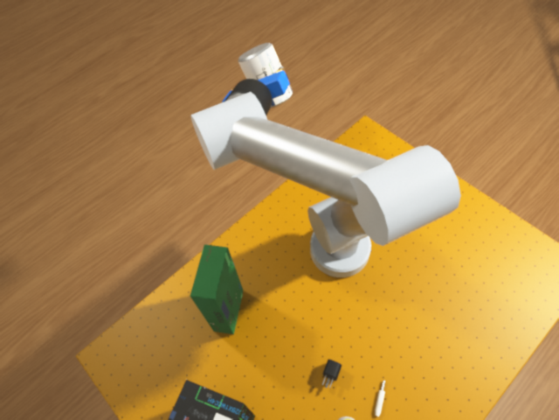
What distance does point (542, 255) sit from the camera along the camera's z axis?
867 millimetres

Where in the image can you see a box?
[217, 289]

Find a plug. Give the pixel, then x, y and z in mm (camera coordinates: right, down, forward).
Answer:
(331, 371), at (89, 275, 747)

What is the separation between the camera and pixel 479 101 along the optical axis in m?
2.23

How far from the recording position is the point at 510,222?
0.91 meters

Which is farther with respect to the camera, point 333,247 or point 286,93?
point 286,93

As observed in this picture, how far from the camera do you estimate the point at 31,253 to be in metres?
1.93

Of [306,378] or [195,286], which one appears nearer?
[195,286]

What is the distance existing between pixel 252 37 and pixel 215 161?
2.16m

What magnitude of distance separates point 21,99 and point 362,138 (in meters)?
2.19

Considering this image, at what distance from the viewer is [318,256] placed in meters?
0.85

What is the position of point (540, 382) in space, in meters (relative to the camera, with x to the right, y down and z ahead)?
(0.916, 0.606, 1.537)

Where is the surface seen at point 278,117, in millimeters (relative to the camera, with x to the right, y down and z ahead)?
(-7, -474, 2251)

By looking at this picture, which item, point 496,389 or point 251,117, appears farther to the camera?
point 496,389

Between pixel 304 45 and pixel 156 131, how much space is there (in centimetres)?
98.9

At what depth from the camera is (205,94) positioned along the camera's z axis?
2.37 m

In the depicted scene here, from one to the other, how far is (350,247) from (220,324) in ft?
0.90

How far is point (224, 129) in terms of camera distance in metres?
0.64

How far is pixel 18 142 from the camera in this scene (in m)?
2.27
